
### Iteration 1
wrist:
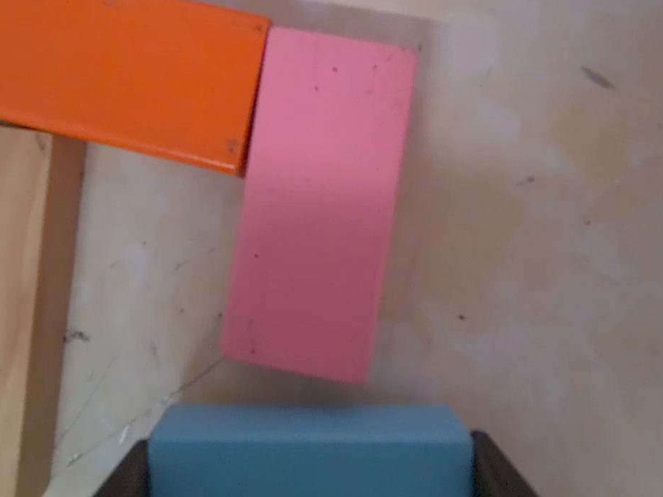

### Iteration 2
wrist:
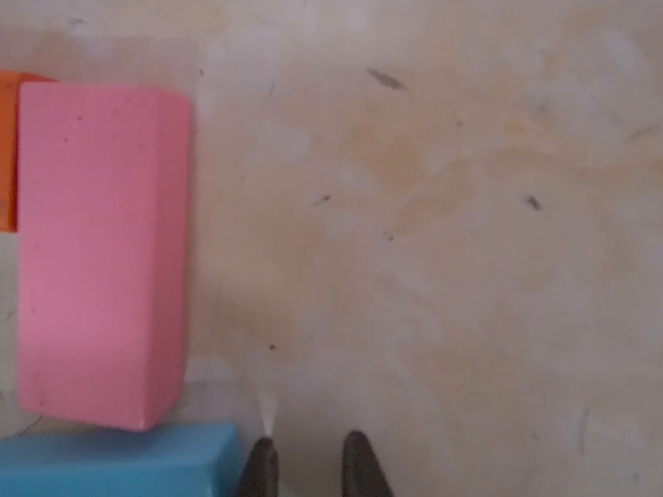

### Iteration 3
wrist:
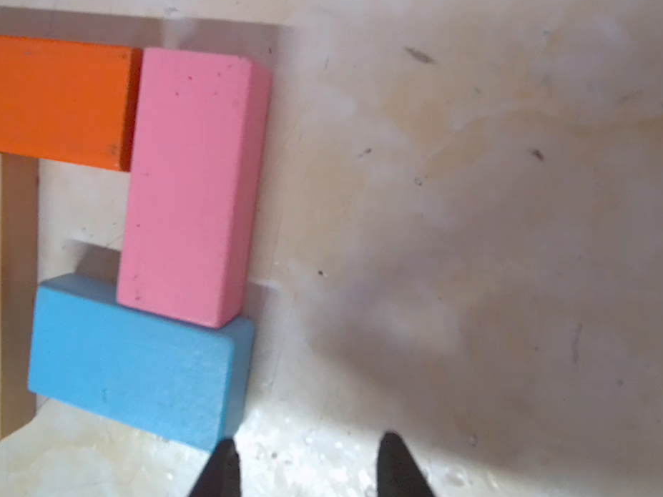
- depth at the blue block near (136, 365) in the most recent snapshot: 12.2 cm.
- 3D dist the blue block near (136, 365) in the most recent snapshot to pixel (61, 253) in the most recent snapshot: 4.4 cm.
